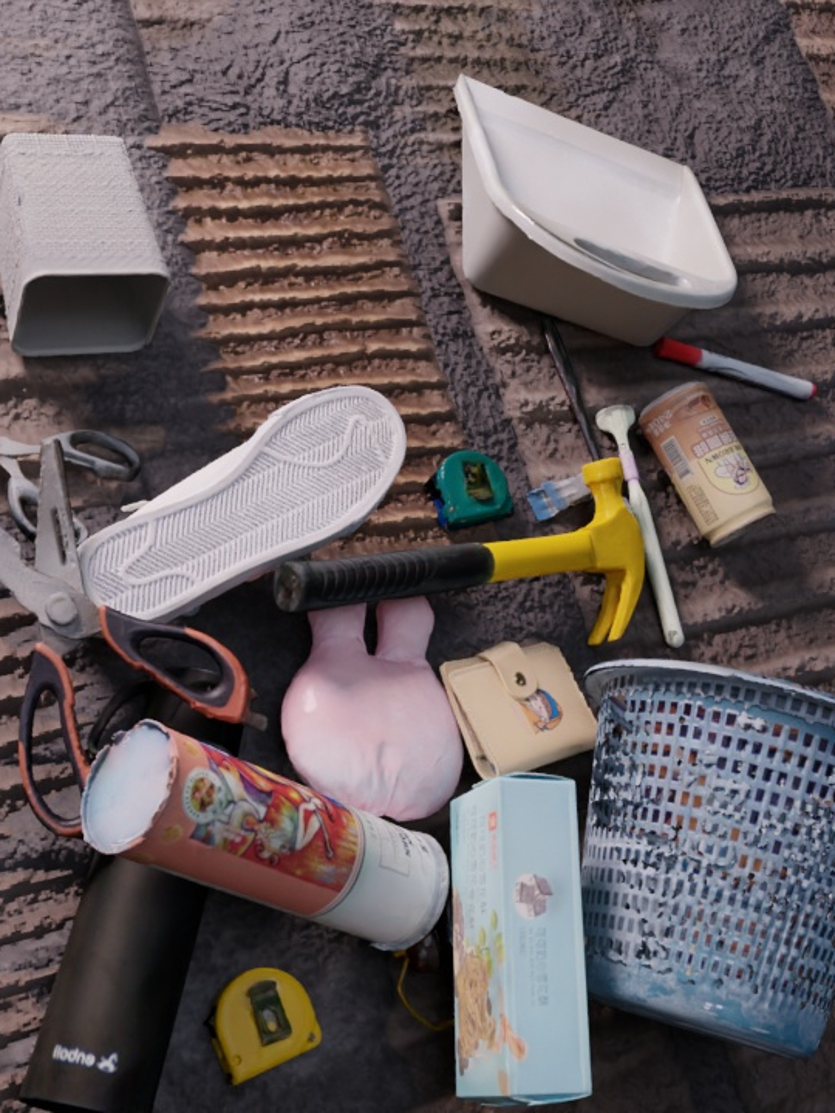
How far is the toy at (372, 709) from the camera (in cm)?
88.6
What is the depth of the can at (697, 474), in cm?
106.4
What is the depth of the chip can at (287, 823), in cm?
76.9
